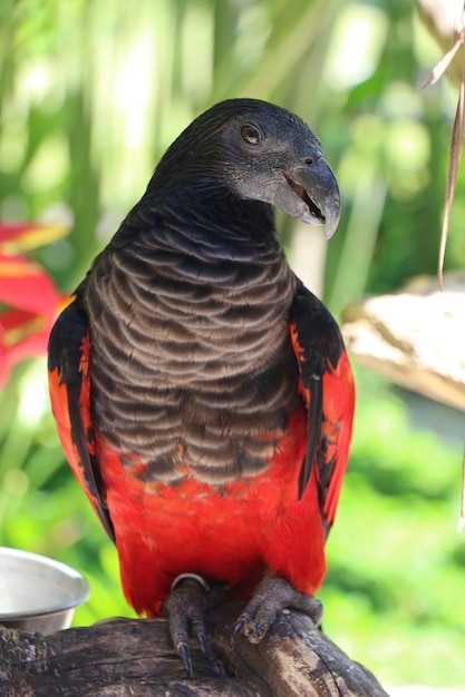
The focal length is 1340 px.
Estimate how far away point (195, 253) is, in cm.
82.7
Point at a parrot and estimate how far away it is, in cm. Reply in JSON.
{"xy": [213, 379], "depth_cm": 83.8}
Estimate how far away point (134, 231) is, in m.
0.85
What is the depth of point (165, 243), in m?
0.83
